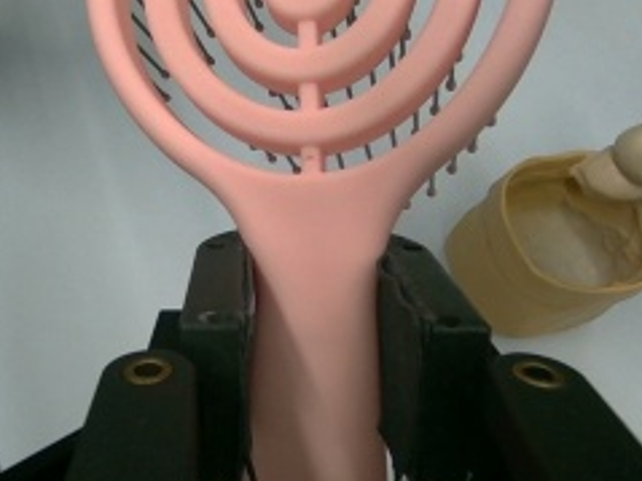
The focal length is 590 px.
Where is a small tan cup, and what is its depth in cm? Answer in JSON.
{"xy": [568, 240], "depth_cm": 30.0}
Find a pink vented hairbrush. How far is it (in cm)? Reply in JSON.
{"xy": [312, 73], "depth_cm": 9.2}
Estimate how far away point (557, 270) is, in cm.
29.2
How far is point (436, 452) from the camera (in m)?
0.073
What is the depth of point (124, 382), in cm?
6.6
